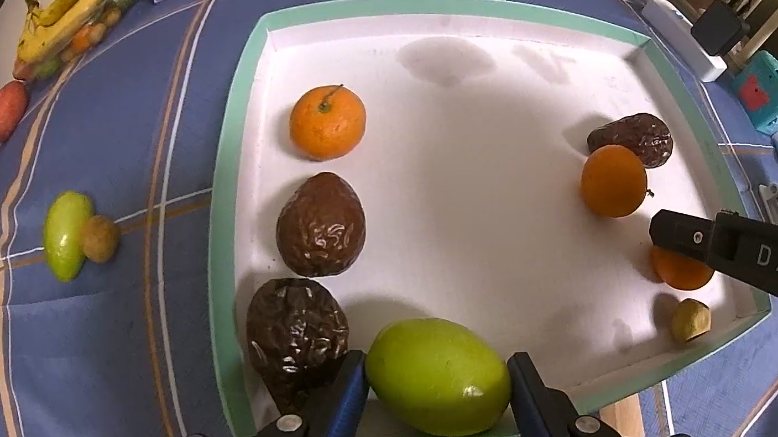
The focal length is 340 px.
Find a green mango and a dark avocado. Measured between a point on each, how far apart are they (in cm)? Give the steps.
Green mango: pixel (433, 372), depth ≈ 9.6 cm
Dark avocado: pixel (319, 230), depth ≈ 11.0 cm
Difference in the image plane ≈ 5.8 cm
Depth difference = 11.0 - 9.6 = 1.4 cm
Total distance = sqrt(difference in the image plane^2 + depth difference^2) = sqrt(5.8^2 + 1.4^2) = 6.0 cm
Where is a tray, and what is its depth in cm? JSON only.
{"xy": [485, 98], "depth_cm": 17.0}
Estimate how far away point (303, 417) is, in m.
0.078
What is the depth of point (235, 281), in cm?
11.8
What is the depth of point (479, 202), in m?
0.151
